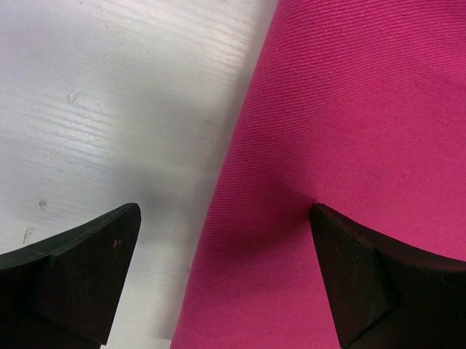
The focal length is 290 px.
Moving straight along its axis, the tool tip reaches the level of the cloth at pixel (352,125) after 2.4cm.
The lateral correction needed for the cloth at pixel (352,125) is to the right.
